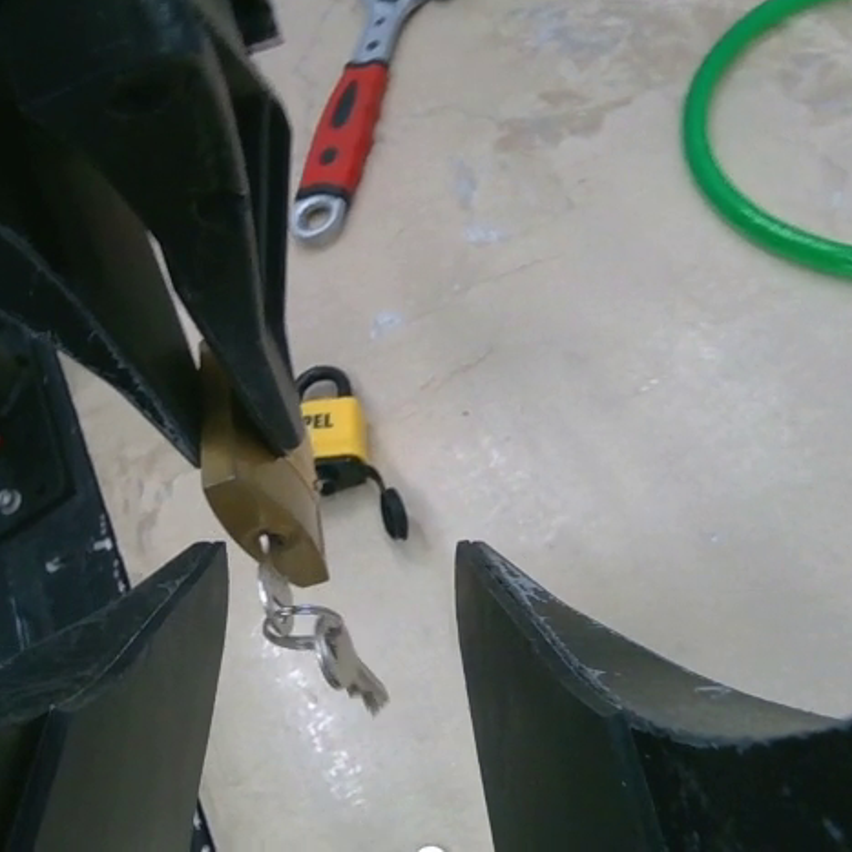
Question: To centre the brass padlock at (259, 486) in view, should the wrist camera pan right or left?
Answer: left

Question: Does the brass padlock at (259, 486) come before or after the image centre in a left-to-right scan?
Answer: before

